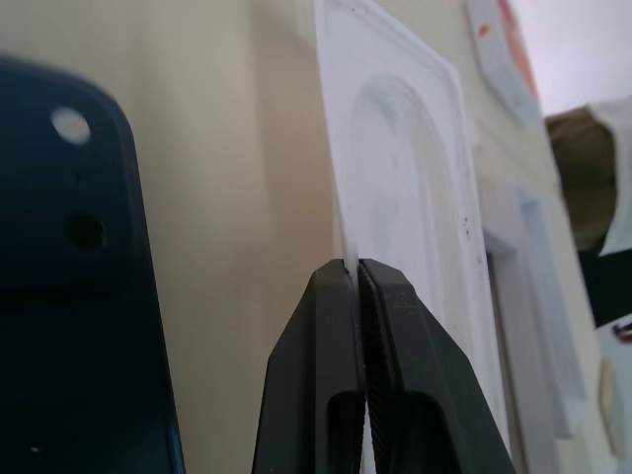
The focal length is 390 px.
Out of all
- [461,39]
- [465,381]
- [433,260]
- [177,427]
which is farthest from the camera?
[461,39]

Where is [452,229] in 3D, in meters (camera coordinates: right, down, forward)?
(0.061, -0.004, 0.172)

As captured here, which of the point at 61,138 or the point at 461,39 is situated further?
the point at 461,39

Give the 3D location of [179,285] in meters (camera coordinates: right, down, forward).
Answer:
(-0.033, 0.012, 0.095)

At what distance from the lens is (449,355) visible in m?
0.07

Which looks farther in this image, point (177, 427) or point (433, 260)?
point (433, 260)

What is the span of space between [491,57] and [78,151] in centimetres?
42.3

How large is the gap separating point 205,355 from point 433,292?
0.10 metres

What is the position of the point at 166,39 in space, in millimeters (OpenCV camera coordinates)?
(-43, -57, 110)

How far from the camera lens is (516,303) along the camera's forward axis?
0.28m

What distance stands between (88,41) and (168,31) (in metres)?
0.03

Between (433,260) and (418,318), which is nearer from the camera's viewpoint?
(418,318)

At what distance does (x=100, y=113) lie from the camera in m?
0.08

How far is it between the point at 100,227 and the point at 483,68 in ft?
1.39

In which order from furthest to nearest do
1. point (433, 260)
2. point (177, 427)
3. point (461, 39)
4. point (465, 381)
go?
point (461, 39) > point (433, 260) > point (177, 427) > point (465, 381)

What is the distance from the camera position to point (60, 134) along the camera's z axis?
0.07 meters

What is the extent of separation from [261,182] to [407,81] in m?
0.09

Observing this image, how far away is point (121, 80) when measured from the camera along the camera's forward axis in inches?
3.80

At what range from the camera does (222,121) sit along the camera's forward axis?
0.391ft

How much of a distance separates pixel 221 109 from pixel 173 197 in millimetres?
37

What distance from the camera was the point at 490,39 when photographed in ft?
1.29

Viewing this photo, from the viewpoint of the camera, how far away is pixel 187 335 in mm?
93

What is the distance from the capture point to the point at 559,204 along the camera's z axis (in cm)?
72.9
